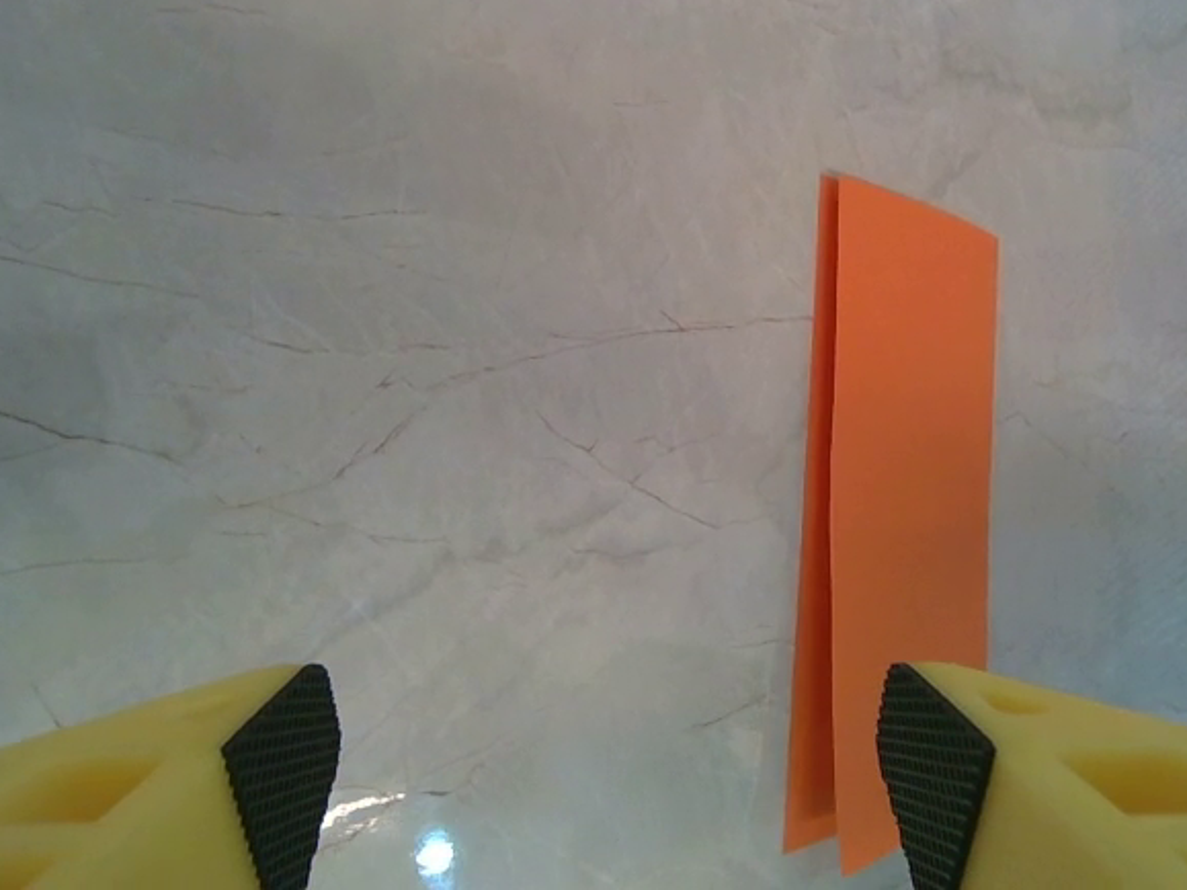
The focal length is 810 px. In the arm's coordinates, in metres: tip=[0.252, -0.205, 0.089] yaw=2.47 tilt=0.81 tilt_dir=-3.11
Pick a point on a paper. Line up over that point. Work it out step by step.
Paper: at (903, 523)
Where the gripper would land: (361, 603)
Error right in the picture ≈ 0.174 m
Error up in the picture ≈ 0.001 m
Picture right, in the arm's axes = (cos(yaw), sin(yaw)) = (cos(2.47), sin(2.47)) = (-0.783, 0.622)
Picture up, in the arm's axes = (-sin(yaw), cos(yaw)) = (-0.622, -0.783)
Move = error right · picture right + error up · picture up = 0.174 · (-0.783, 0.622) + 0.001 · (-0.622, -0.783) = (-0.137, 0.107) m
Goal = tip + move = (0.252, -0.205) + (-0.137, 0.107) = (0.115, -0.098) m
Distance to move = √((-0.137)² + 0.107²) = 0.174 m
Already lined up (within 0.02 m)? 0.174 ≥ 0.02, so no
